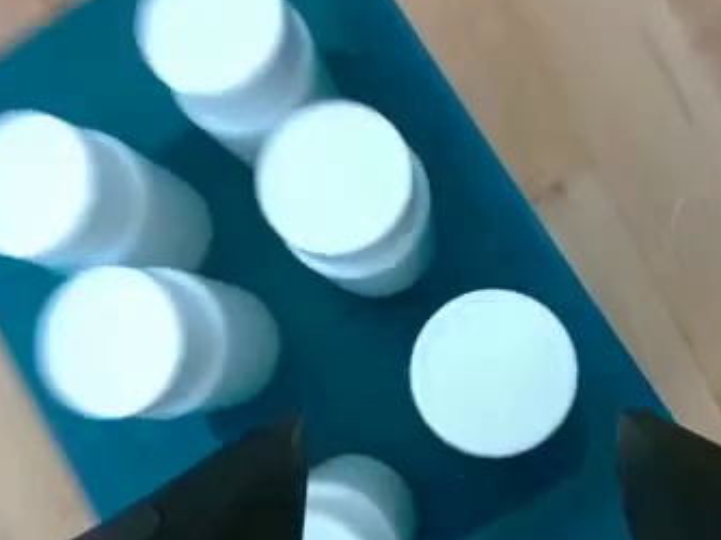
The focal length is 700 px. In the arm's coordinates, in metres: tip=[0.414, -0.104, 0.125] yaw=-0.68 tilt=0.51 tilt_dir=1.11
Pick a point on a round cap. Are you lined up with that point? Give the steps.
Round cap: at (493, 363)
Spot straight below the gripper: (471, 436)
Offset right in the image: about 0.004 m
Offset up in the image: about 0.015 m
Image right, in the arm's axes = (cos(yaw), sin(yaw)) = (cos(-0.68), sin(-0.68)) = (0.778, -0.629)
Image up, in the arm's axes = (-sin(yaw), cos(yaw)) = (0.629, 0.778)
Move = offset right * image right + offset up * image up = 0.004 * (0.778, -0.629) + 0.015 * (0.629, 0.778) = (0.013, 0.009) m
Goal = tip + move = (0.414, -0.104) + (0.013, 0.009) = (0.427, -0.095) m
Length of the move = sqrt(0.013^2 + 0.009^2) = 0.016 m
Lined up (within 0.02 m)? 0.016 < 0.02, so yes
